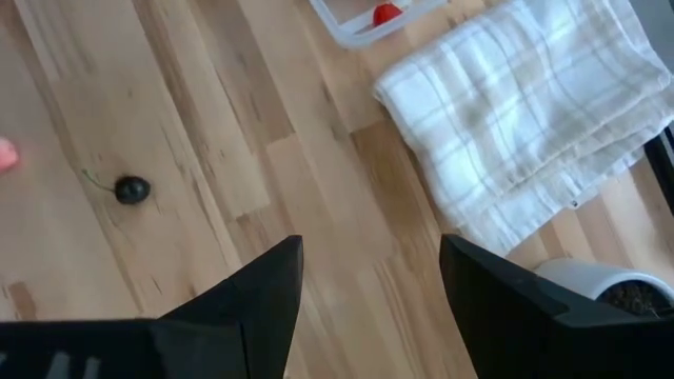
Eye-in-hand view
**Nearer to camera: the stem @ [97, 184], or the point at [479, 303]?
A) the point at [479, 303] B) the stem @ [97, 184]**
A) the point at [479, 303]

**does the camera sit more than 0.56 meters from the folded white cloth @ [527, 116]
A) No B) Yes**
A) No

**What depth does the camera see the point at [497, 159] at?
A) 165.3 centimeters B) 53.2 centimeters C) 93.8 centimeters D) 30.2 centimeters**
D) 30.2 centimeters

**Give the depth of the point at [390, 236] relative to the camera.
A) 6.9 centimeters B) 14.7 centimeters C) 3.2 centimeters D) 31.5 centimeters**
D) 31.5 centimeters

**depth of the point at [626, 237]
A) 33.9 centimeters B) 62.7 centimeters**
A) 33.9 centimeters

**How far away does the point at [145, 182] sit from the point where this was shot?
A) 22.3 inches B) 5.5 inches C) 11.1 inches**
C) 11.1 inches

